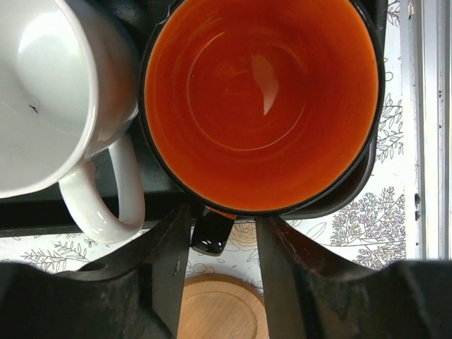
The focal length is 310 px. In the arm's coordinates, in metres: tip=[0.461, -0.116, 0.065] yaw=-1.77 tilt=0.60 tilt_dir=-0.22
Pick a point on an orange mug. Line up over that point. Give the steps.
Orange mug: pixel (262, 70)
Going straight down, the gripper lands at: (223, 210)
Offset right in the image: about 0.022 m
Offset up in the image: about 0.067 m
Image right, in the arm's axes = (cos(yaw), sin(yaw)) = (cos(-1.77), sin(-1.77)) = (-0.198, -0.980)
Image up, in the arm's axes = (-sin(yaw), cos(yaw)) = (0.980, -0.198)
Move = offset right * image right + offset up * image up = 0.022 * (-0.198, -0.980) + 0.067 * (0.980, -0.198) = (0.061, -0.035) m
Goal = tip + move = (0.461, -0.116) + (0.061, -0.035) = (0.522, -0.151) m
Length of the move = sqrt(0.061^2 + (-0.035)^2) = 0.070 m
Lined up to begin with (within 0.02 m)? 0.070 >= 0.02, so no
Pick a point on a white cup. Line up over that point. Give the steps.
White cup: pixel (31, 60)
Going straight down, the gripper lands at: (223, 210)
Offset right in the image: about -0.113 m
Offset up in the image: about 0.075 m
Image right, in the arm's axes = (cos(yaw), sin(yaw)) = (cos(-1.77), sin(-1.77)) = (-0.198, -0.980)
Image up, in the arm's axes = (-sin(yaw), cos(yaw)) = (0.980, -0.198)
Move = offset right * image right + offset up * image up = -0.113 * (-0.198, -0.980) + 0.075 * (0.980, -0.198) = (0.096, 0.096) m
Goal = tip + move = (0.461, -0.116) + (0.096, 0.096) = (0.557, -0.020) m
Length of the move = sqrt(0.096^2 + 0.096^2) = 0.136 m
Lined up to begin with (within 0.02 m)? 0.136 >= 0.02, so no
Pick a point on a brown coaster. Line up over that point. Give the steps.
Brown coaster: pixel (222, 310)
Going straight down, the gripper lands at: (223, 210)
Offset right in the image: about -0.001 m
Offset up in the image: about -0.105 m
Image right, in the arm's axes = (cos(yaw), sin(yaw)) = (cos(-1.77), sin(-1.77)) = (-0.198, -0.980)
Image up, in the arm's axes = (-sin(yaw), cos(yaw)) = (0.980, -0.198)
Move = offset right * image right + offset up * image up = -0.001 * (-0.198, -0.980) + (-0.105) * (0.980, -0.198) = (-0.103, 0.022) m
Goal = tip + move = (0.461, -0.116) + (-0.103, 0.022) = (0.358, -0.094) m
Length of the move = sqrt((-0.103)^2 + 0.022^2) = 0.105 m
Lined up to begin with (within 0.02 m)? 0.105 >= 0.02, so no
